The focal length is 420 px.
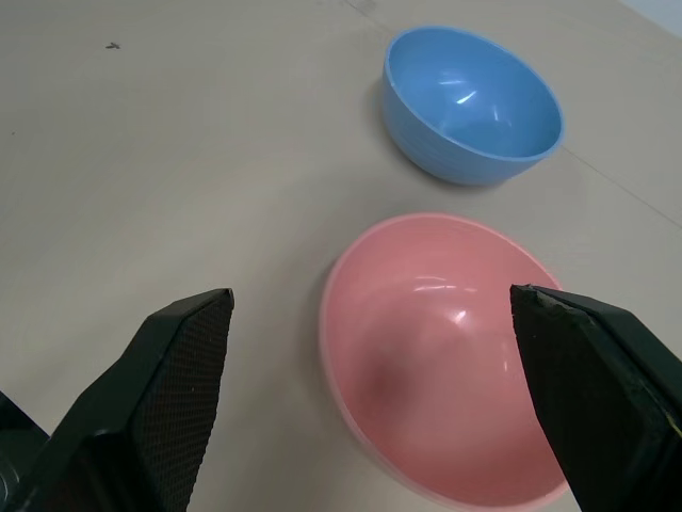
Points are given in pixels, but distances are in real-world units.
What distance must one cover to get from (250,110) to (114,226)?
0.126 m

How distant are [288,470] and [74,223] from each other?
0.167 meters

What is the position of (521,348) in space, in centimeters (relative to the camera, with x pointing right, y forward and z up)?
(4.2, 9.5, -2.1)

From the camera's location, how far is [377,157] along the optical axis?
0.300 meters

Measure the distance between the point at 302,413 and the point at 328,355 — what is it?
3.4 cm

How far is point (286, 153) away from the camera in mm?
282

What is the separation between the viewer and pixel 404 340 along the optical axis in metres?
0.225

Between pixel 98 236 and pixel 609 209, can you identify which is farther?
pixel 609 209

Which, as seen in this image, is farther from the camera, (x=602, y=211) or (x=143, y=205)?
(x=602, y=211)

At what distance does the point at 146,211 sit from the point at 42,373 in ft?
0.313

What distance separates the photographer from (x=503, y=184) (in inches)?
12.34

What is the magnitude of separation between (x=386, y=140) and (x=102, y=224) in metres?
0.197

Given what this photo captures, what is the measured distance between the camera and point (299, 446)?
0.623ft

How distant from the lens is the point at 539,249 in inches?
11.36

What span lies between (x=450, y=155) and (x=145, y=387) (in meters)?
0.235

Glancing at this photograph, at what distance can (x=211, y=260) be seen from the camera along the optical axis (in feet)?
0.748

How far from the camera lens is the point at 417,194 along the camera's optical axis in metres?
0.289

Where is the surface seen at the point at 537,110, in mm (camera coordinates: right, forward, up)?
(150, 311, 108)

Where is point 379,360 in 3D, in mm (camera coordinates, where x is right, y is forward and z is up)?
(23, 217, -54)

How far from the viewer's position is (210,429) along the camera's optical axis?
85 mm

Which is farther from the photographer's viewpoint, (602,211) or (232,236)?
(602,211)
